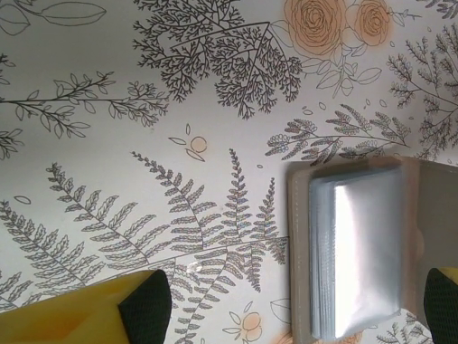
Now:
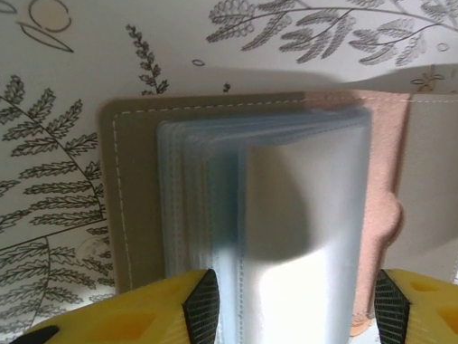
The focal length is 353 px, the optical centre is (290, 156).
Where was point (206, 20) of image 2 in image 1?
[265, 145]
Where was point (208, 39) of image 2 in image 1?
[265, 154]
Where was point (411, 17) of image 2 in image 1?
[375, 139]
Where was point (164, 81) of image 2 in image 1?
[243, 176]
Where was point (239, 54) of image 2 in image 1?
[280, 161]
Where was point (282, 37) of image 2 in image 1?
[302, 152]
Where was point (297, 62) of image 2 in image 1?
[310, 165]
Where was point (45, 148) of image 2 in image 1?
[184, 209]
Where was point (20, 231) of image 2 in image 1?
[164, 253]
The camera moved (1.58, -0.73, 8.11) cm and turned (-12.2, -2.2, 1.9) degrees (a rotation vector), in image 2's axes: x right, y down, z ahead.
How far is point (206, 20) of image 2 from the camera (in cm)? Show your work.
Match in image 1: (265, 145)
Lens distortion: small
With the camera's turn undone = (265, 145) rotated by (12.2, 2.2, -1.9) degrees = (276, 69)
Disparity in x = 276 - 206 = 70 px
Pixels from centre = 276 - 290 = -14 px
Depth = (focal length * move right - pixels from centre * move ahead) / disparity = (353 * 1.58 - (-14) * 8.11) / 70 = (557.74 - (-113.54)) / 70 = 671.28 / 70 = 9.6 cm
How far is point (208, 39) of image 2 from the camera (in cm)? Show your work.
Match in image 1: (265, 154)
Lens distortion: small
With the camera's turn undone = (265, 154) rotated by (12.2, 2.2, -1.9) degrees = (277, 78)
Disparity in x = 277 - 208 = 69 px
Pixels from centre = 277 - 290 = -13 px
Depth = (focal length * move right - pixels from centre * move ahead) / disparity = (353 * 1.58 - (-13) * 8.11) / 69 = (557.74 - (-105.43)) / 69 = 663.17 / 69 = 9.6 cm
